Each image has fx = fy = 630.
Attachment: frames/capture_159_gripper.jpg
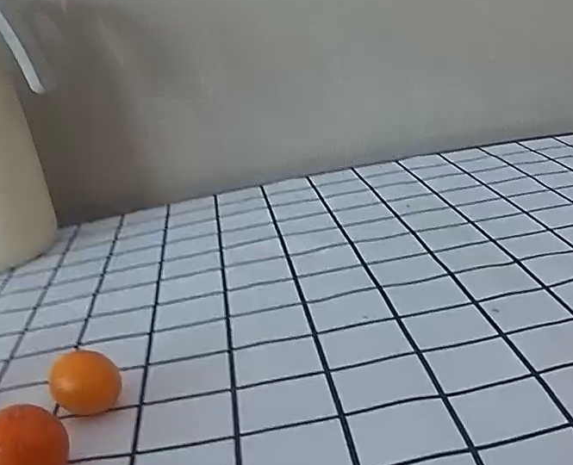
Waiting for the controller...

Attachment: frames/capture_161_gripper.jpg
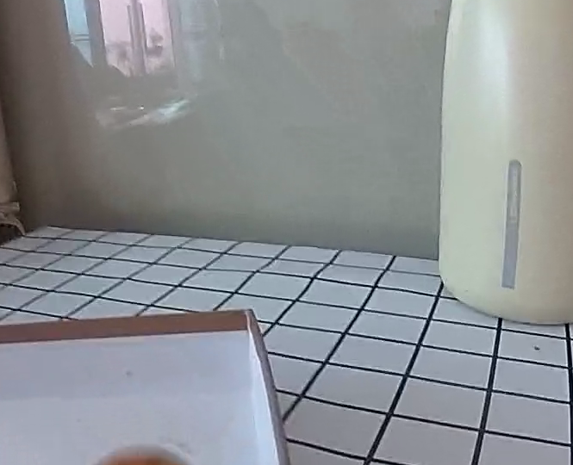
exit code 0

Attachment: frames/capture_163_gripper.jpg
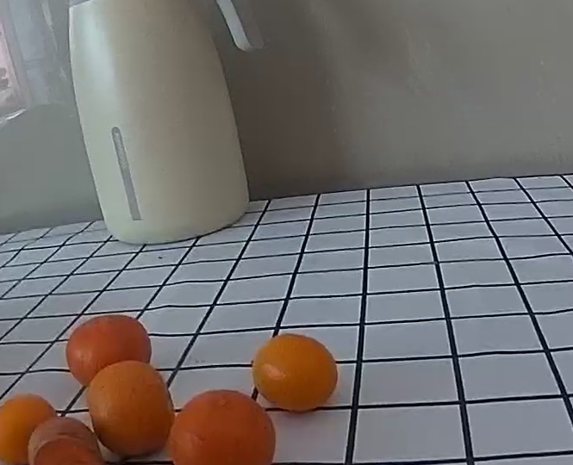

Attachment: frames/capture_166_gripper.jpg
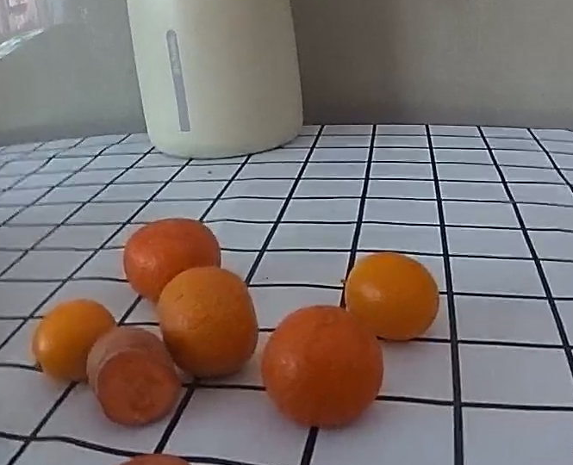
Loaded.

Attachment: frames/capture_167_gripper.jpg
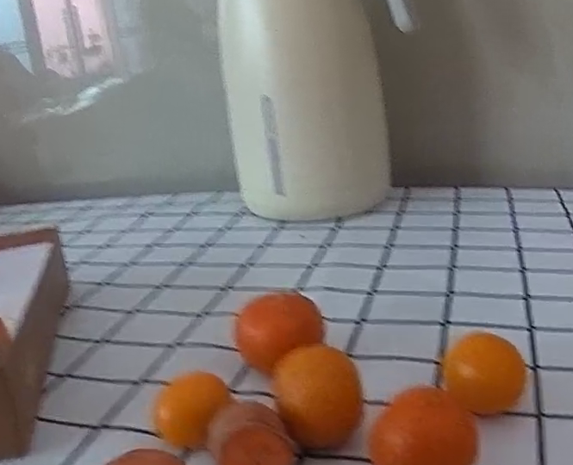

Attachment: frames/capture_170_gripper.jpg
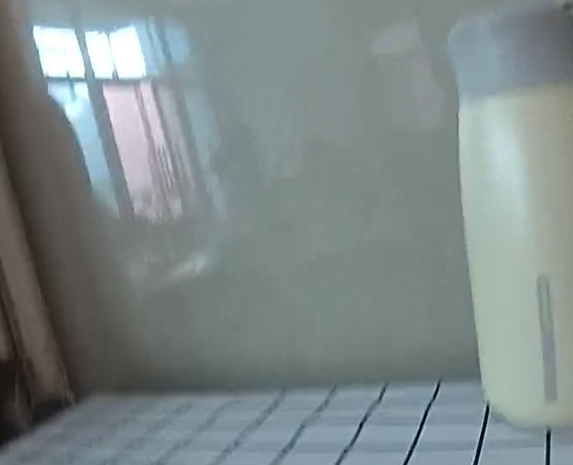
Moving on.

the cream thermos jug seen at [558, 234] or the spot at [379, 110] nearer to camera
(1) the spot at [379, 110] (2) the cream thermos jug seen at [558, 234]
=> (2) the cream thermos jug seen at [558, 234]
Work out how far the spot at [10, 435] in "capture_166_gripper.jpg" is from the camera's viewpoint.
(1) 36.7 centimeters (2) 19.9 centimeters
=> (2) 19.9 centimeters
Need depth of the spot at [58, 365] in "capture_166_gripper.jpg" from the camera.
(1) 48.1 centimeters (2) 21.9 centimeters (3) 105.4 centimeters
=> (2) 21.9 centimeters
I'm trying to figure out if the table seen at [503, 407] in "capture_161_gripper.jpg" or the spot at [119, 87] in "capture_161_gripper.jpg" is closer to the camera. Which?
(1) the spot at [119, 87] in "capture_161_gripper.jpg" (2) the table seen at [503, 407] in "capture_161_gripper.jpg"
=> (2) the table seen at [503, 407] in "capture_161_gripper.jpg"
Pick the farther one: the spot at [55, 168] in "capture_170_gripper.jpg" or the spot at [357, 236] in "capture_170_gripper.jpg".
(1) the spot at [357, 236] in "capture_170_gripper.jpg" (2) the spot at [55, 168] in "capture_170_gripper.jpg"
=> (2) the spot at [55, 168] in "capture_170_gripper.jpg"
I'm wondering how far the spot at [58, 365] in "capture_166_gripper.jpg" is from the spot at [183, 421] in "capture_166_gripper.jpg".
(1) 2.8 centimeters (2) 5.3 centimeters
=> (2) 5.3 centimeters
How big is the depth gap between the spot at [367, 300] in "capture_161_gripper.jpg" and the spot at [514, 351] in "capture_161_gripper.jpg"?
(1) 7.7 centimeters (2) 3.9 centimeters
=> (1) 7.7 centimeters
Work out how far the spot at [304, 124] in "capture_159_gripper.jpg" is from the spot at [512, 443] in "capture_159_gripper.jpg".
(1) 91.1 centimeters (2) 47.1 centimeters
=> (2) 47.1 centimeters
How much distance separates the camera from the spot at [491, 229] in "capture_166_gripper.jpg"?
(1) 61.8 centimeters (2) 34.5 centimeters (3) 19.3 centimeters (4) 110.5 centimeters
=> (2) 34.5 centimeters
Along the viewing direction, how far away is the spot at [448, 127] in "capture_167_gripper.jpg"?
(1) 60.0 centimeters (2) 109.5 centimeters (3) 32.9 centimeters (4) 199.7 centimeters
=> (1) 60.0 centimeters
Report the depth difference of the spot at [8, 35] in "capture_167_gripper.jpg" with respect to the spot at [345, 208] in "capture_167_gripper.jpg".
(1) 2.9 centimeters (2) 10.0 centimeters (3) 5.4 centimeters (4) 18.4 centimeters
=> (4) 18.4 centimeters
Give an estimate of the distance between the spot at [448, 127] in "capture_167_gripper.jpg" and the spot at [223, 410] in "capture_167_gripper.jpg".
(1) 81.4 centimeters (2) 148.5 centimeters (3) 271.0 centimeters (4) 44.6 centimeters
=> (4) 44.6 centimeters
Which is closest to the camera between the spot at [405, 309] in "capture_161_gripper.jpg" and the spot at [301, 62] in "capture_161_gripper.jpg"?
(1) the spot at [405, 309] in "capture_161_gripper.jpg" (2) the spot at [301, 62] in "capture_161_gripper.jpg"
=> (1) the spot at [405, 309] in "capture_161_gripper.jpg"
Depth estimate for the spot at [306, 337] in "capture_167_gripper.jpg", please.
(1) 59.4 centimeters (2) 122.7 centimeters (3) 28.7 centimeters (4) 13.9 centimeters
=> (3) 28.7 centimeters
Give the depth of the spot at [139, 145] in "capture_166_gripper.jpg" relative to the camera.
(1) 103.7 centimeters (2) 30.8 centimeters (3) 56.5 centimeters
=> (3) 56.5 centimeters
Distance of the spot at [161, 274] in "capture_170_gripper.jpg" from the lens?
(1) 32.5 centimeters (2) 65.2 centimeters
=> (2) 65.2 centimeters
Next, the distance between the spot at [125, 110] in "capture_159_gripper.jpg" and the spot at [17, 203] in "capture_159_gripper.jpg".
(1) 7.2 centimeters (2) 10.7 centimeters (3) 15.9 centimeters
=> (3) 15.9 centimeters
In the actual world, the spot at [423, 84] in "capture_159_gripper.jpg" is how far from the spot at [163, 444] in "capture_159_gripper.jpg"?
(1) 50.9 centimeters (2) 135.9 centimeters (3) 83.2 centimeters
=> (1) 50.9 centimeters
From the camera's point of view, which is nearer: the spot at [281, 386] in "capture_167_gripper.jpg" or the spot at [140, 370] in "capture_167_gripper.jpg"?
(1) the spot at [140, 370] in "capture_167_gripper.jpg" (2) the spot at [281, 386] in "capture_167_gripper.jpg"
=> (2) the spot at [281, 386] in "capture_167_gripper.jpg"
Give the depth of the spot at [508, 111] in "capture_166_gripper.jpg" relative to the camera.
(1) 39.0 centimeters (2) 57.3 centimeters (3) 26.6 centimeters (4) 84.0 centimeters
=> (2) 57.3 centimeters
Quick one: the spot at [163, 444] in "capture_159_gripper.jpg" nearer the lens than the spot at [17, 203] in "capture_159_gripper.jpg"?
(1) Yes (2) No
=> (1) Yes
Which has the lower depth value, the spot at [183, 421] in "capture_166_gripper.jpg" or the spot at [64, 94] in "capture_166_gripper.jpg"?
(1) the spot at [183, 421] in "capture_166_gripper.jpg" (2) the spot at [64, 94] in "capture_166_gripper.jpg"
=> (1) the spot at [183, 421] in "capture_166_gripper.jpg"
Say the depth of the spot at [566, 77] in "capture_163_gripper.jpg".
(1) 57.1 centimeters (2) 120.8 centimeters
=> (1) 57.1 centimeters
